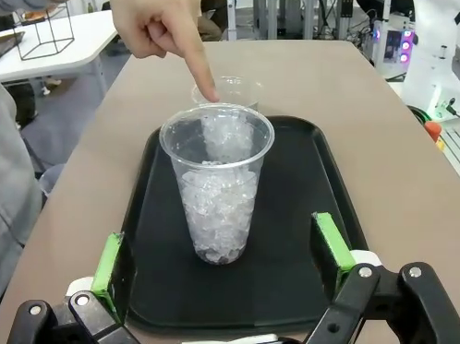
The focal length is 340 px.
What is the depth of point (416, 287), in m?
0.082
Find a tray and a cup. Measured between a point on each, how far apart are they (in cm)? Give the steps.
Tray: at (270, 290), depth ≈ 30.0 cm
Cup: at (216, 145), depth ≈ 31.6 cm
Difference across the image ≈ 15.3 cm
Depth difference = 31.6 − 30.0 = 1.6 cm
Total distance = √(difference across the image² + depth difference²) = √(15.3² + 1.6²) = 15.4 cm
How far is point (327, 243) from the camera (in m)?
0.114
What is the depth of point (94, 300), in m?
0.093
